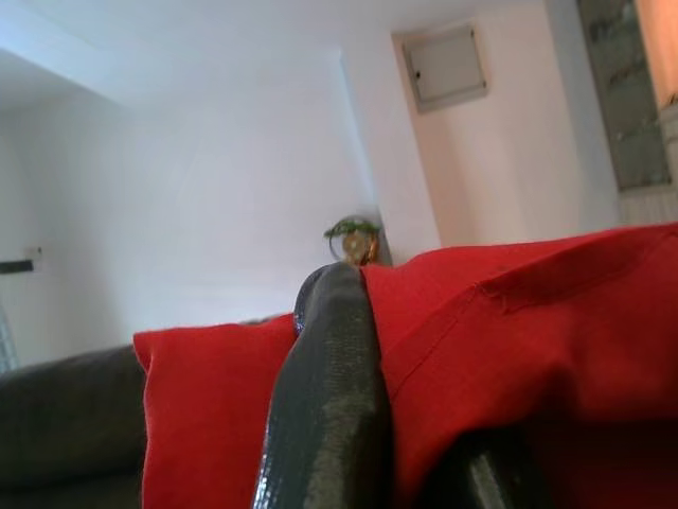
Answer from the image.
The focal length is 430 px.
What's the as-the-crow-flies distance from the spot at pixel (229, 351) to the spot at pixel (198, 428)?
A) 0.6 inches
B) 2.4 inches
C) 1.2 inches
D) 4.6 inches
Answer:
A)
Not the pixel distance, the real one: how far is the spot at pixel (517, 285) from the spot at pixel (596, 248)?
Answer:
0.5 inches.
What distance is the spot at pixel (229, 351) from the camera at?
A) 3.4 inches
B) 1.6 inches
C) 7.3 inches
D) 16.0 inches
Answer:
A)
